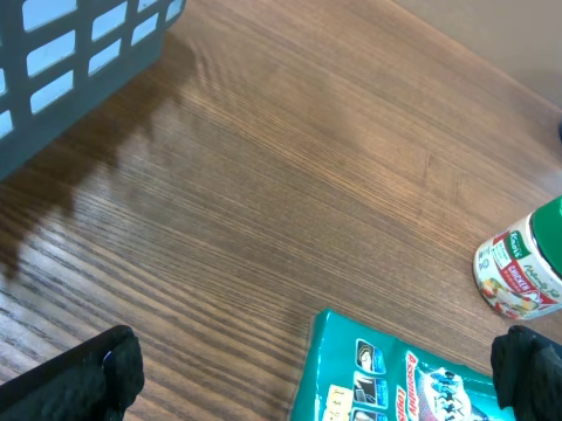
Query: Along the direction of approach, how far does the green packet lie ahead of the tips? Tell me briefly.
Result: Roughly 66 millimetres ahead of the tips.
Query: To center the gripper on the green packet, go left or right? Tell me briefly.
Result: Hmm, right.
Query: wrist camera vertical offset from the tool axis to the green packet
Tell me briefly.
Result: 91 millimetres down.
